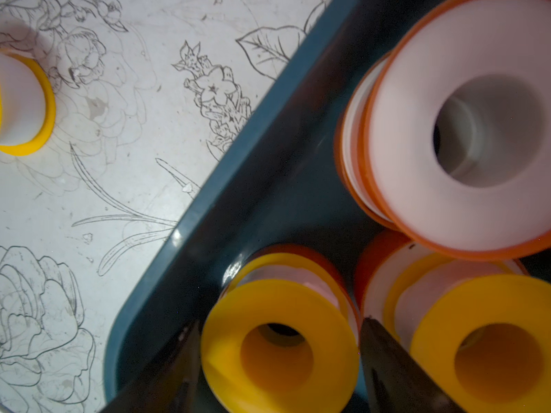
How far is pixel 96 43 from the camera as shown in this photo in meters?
0.13

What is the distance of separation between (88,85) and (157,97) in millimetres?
43

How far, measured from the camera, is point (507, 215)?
69 millimetres

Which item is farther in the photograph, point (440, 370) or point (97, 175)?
point (97, 175)

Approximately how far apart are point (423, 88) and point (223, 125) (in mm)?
98

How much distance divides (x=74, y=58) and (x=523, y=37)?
0.20 metres

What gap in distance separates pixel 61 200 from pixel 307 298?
0.17m

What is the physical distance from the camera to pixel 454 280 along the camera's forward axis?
0.07 m

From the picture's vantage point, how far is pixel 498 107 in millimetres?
71

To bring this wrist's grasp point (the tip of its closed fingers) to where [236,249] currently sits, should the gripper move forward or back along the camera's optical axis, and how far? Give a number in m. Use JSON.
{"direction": "forward", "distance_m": 0.038}

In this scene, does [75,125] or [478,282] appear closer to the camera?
[478,282]

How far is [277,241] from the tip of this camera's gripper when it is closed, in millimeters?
48

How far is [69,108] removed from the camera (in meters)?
0.14

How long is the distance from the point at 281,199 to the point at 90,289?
0.14m

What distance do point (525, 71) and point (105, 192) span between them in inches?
7.72

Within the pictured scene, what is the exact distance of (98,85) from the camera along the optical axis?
0.447 feet

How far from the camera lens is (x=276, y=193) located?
12.7cm

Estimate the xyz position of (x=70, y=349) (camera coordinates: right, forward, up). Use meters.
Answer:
(-0.146, 0.169, -0.095)

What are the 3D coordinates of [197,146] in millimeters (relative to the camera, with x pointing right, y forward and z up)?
(-45, 134, 32)

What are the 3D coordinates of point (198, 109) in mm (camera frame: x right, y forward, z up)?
(-43, 131, 51)

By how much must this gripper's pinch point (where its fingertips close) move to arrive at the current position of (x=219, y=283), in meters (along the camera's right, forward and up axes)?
(-0.036, 0.044, 0.006)

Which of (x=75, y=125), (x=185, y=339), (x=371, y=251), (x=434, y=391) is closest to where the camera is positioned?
(x=434, y=391)

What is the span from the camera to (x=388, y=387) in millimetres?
76

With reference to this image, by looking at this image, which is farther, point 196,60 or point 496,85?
point 196,60

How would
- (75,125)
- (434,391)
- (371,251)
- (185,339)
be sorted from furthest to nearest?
(75,125) > (371,251) > (185,339) > (434,391)

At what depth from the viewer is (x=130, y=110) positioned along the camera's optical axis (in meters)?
0.14

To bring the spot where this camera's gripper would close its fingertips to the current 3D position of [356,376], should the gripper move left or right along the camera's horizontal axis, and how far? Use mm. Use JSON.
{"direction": "right", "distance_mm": 26}
